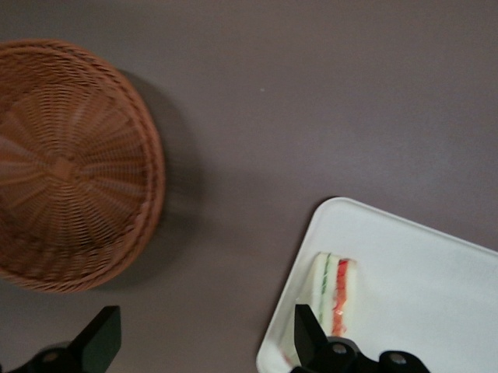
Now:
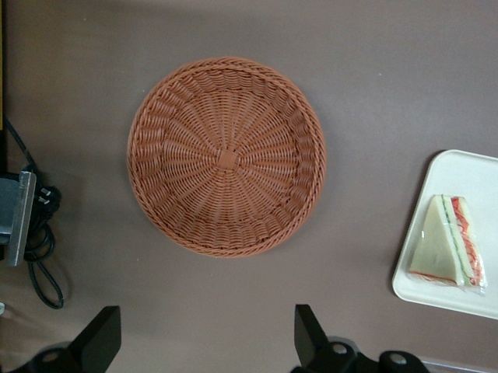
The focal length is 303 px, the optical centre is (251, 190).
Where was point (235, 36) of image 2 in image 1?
[93, 23]
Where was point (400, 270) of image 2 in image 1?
[268, 342]
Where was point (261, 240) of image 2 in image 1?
[82, 275]
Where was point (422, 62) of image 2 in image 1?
[314, 83]
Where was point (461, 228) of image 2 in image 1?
[335, 304]
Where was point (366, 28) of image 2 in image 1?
[250, 32]
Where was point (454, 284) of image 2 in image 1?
out of view
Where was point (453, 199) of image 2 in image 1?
[341, 261]
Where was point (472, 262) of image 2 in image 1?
hidden
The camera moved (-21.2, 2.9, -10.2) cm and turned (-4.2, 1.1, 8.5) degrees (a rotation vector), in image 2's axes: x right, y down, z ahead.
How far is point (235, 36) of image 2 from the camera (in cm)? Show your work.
Same point in image 1: (93, 23)
Lens distortion: small
Corrected for the turn = (93, 23) rotated by (4.2, -1.1, -8.5) degrees = (53, 18)
Disparity in x = 53 - 235 = -182 px
Pixels from centre = 53 - 251 = -198 px
Depth = (focal length · move right - pixels from centre · move ahead) / disparity = (303 · (-21.2) - (-198) · (-10.2)) / (-182) = (-6423.6 - 2019.6) / (-182) = -8443.2 / (-182) = 46.4 cm
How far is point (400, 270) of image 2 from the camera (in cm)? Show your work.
Same point in image 1: (268, 342)
Lens distortion: small
Corrected for the turn = (268, 342) rotated by (4.2, -1.1, -8.5) degrees = (282, 311)
Disparity in x = 282 - 400 = -118 px
Pixels from centre = 282 - 251 = 31 px
Depth = (focal length · move right - pixels from centre · move ahead) / disparity = (303 · (-21.2) - 31 · (-10.2)) / (-118) = (-6423.6 - (-316.2)) / (-118) = -6107.4 / (-118) = 51.8 cm
